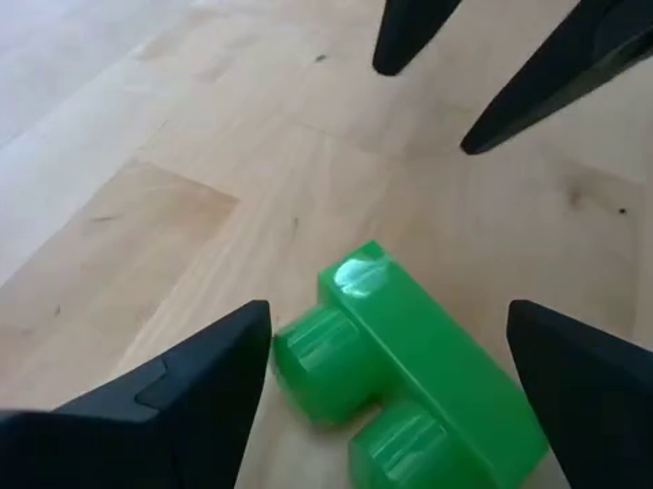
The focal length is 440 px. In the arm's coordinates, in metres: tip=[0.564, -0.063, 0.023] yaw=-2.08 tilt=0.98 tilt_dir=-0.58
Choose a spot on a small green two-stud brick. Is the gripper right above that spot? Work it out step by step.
Small green two-stud brick: at (412, 383)
Where the gripper would land: (385, 326)
Gap right in the image ≈ 0.003 m
Gap up in the image ≈ -0.016 m
Image right, in the arm's axes = (cos(yaw), sin(yaw)) = (cos(-2.08), sin(-2.08)) = (-0.487, -0.873)
Image up, in the arm's axes = (-sin(yaw), cos(yaw)) = (0.873, -0.487)
Move = gap right × image right + gap up × image up = 0.003 × (-0.487, -0.873) + (-0.016) × (0.873, -0.487) = (-0.015, 0.005) m
New position = tip + move = (0.564, -0.063) + (-0.015, 0.005) = (0.549, -0.058) m
Distance to move = √((-0.015)² + 0.005²) = 0.016 m
Lined up (within 0.02 m)? 0.016 < 0.02, so yes
